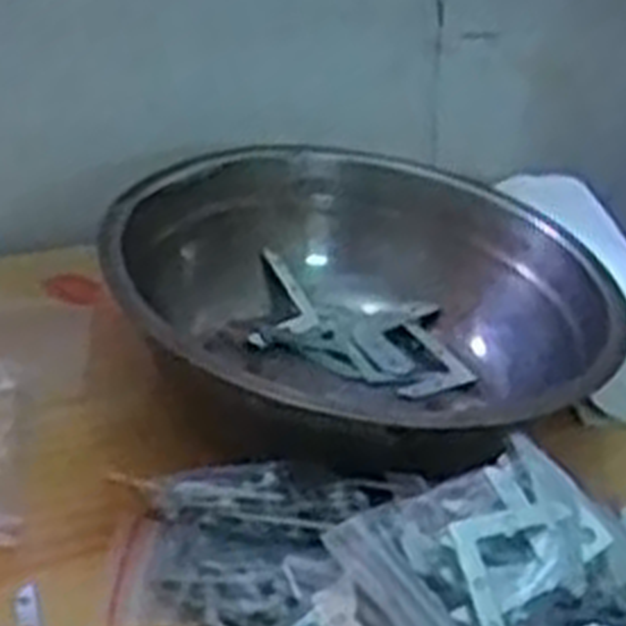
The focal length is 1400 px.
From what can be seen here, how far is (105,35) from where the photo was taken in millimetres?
661

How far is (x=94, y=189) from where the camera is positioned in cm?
70.7

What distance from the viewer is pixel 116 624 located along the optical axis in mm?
451

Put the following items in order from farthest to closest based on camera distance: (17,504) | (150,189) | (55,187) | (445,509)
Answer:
1. (55,187)
2. (150,189)
3. (17,504)
4. (445,509)

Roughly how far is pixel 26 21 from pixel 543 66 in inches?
12.26

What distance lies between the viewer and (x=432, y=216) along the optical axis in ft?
2.159

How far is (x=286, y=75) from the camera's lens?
2.332ft

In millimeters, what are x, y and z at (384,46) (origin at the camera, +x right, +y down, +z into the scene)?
(37, -139, 723)

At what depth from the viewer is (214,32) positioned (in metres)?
0.684

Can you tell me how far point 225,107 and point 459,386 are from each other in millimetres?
192

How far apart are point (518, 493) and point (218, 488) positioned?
0.108m

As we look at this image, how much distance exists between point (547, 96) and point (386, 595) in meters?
0.437

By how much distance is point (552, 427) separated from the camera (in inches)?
24.40

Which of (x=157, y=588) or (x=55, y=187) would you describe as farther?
(x=55, y=187)

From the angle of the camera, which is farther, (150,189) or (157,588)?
(150,189)

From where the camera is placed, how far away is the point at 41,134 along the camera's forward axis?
2.212 feet

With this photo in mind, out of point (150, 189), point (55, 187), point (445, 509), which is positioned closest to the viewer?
point (445, 509)

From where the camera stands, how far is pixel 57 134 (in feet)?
2.227

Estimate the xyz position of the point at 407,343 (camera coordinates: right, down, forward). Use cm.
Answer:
(4.3, 1.4, 64.3)

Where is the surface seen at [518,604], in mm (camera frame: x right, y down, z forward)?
(65, 91, 446)

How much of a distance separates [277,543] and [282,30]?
30.4cm

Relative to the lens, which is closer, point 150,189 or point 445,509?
point 445,509

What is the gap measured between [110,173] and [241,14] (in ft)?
0.341
